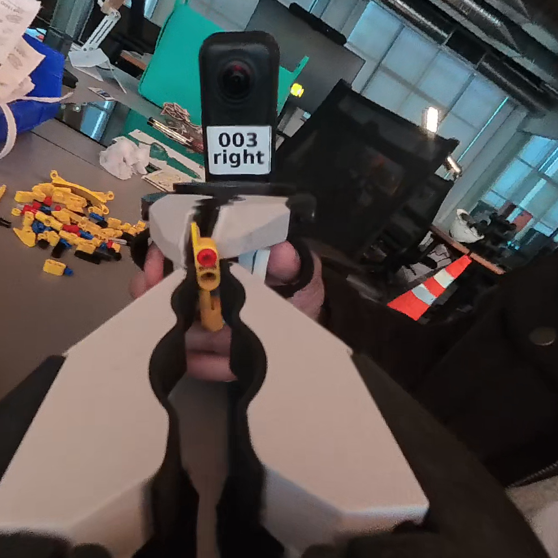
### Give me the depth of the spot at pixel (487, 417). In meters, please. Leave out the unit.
0.317

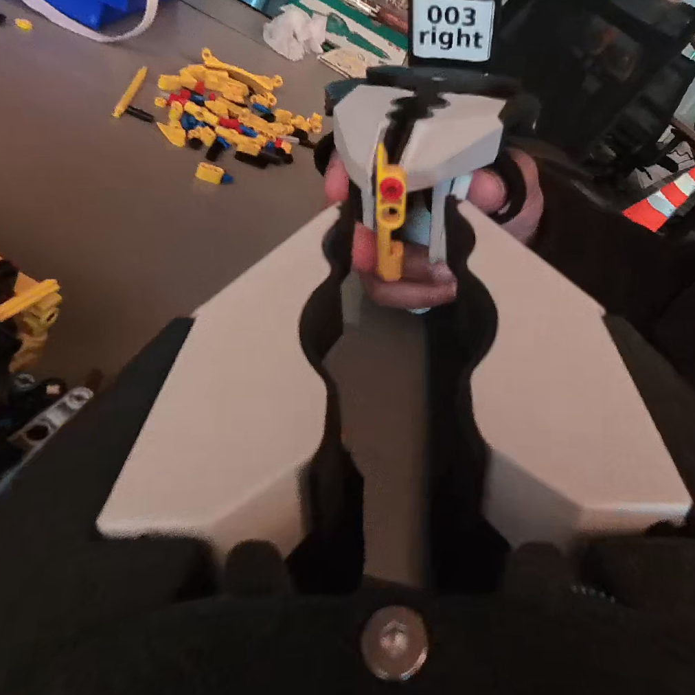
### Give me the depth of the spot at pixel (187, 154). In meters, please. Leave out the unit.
0.358

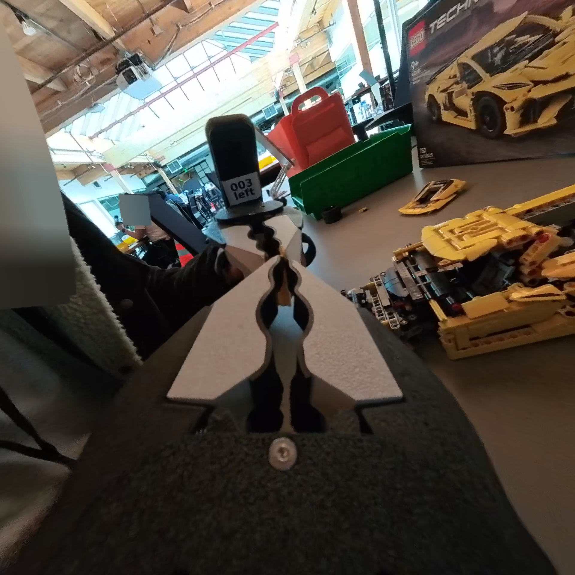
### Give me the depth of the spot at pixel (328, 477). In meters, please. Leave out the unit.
0.046

